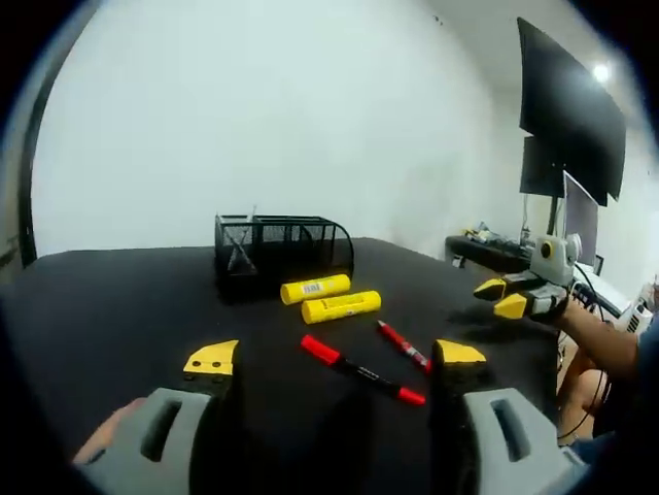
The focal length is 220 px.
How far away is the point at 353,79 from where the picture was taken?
1.907 feet

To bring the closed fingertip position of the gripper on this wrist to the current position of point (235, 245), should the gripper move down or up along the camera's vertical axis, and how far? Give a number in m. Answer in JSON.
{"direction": "up", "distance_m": 0.052}

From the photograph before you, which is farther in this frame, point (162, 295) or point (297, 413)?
point (162, 295)

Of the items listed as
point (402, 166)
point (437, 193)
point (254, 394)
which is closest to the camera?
point (254, 394)

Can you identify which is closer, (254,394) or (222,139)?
(254,394)

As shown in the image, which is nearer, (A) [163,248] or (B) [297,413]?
(B) [297,413]

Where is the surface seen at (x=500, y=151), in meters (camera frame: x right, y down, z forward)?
(1.562, -0.899, 1.449)

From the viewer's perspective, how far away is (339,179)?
0.68 metres

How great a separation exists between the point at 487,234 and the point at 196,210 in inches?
61.82

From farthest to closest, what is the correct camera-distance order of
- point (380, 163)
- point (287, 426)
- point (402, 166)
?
point (402, 166) → point (380, 163) → point (287, 426)

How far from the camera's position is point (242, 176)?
1.649 feet

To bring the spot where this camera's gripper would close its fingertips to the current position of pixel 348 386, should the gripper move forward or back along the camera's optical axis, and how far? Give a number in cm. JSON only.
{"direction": "forward", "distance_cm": 4.4}

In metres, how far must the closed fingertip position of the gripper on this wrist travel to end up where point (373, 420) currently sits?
0.09

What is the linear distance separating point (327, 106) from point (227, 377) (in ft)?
2.28

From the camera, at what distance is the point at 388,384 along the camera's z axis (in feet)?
0.55

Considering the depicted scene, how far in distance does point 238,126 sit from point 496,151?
2.01 m

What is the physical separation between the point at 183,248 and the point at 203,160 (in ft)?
0.71

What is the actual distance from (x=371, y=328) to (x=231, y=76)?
63.4 cm

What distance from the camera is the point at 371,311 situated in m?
0.31

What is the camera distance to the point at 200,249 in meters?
0.46

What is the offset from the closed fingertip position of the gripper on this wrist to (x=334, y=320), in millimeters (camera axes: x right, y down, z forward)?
(2, 46, 152)

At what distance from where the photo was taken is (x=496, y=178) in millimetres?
1513

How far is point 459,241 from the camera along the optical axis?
117.2 centimetres

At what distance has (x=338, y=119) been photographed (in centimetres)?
60.4

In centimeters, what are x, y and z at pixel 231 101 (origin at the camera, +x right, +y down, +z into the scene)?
(-26.0, -36.5, 41.2)

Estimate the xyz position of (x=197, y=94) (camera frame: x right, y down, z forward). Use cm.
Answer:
(-33.4, -37.0, 35.0)

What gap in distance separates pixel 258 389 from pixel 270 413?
0.088ft
